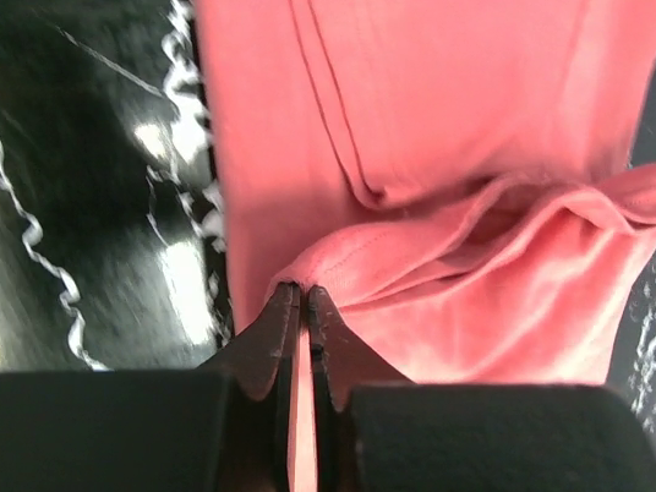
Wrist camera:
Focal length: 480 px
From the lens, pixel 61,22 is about 13.0 cm away.
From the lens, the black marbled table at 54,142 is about 14.0 cm away.
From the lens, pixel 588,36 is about 23.0 cm away.
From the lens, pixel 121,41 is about 14.0 cm away.
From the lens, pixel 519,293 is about 23.4 cm away.
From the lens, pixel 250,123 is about 16.4 cm away.
